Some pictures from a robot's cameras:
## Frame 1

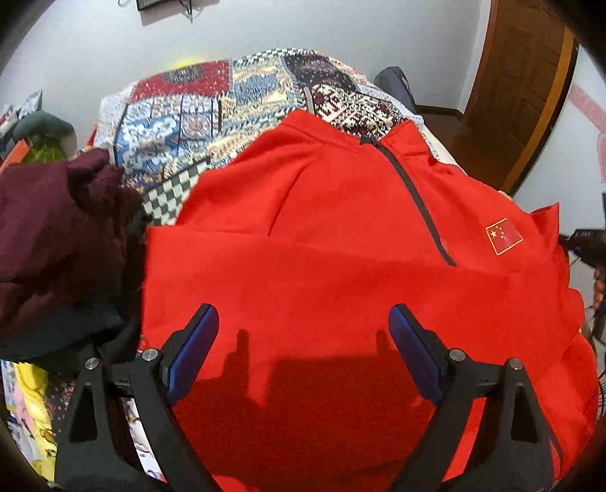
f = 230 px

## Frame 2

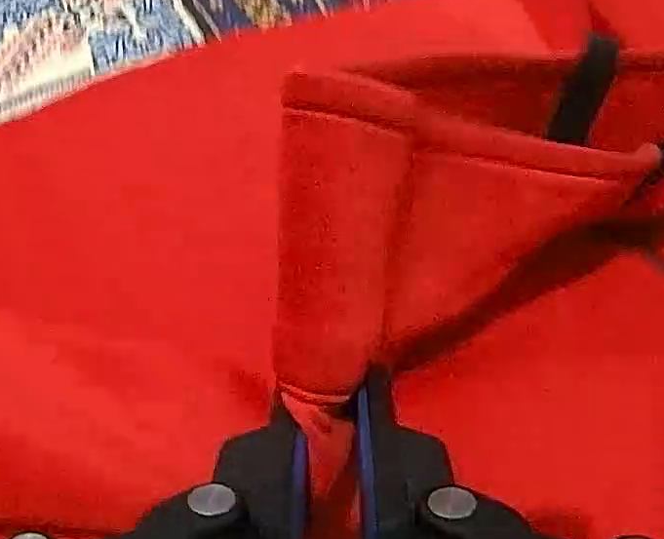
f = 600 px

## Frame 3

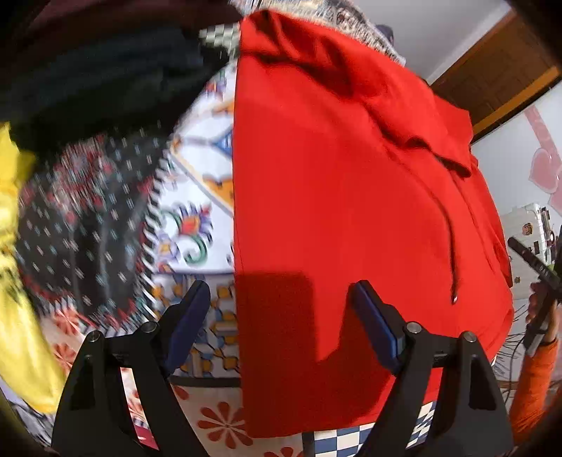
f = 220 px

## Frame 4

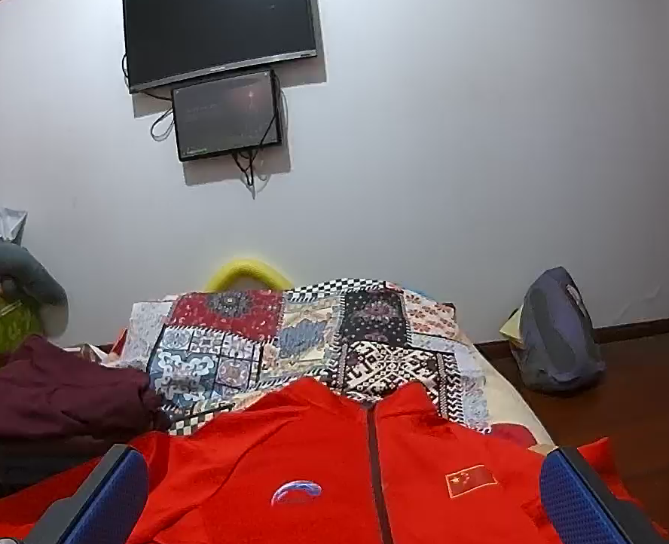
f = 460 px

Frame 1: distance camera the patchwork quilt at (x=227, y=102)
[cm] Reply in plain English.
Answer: 42.7cm or so.
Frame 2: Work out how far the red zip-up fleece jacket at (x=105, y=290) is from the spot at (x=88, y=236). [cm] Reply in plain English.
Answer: My estimate is 2.3cm.
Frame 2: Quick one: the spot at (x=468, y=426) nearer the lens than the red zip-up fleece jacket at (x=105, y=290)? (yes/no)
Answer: Yes
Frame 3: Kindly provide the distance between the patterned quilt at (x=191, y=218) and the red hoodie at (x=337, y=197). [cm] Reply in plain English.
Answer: The distance is about 10.3cm.
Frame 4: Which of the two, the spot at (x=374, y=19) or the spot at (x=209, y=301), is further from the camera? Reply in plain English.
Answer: The more distant is the spot at (x=374, y=19).
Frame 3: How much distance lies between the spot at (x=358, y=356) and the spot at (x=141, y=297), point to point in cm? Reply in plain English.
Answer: It comes to 15.8cm.
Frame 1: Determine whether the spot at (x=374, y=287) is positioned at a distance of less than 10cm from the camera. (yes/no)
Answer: No
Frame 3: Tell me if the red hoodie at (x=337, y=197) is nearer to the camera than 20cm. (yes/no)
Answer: Yes
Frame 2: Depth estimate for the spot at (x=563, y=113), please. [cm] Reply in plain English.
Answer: Its depth is about 16.1cm.
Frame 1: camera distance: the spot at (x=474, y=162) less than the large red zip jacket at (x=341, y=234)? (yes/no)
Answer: No
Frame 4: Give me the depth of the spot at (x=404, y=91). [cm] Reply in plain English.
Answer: Its depth is about 167.5cm.
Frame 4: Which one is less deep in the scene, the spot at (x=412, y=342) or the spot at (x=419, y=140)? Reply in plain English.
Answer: The spot at (x=412, y=342) is nearer.
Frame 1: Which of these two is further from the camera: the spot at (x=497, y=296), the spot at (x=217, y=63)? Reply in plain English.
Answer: The spot at (x=217, y=63) is the more distant one.
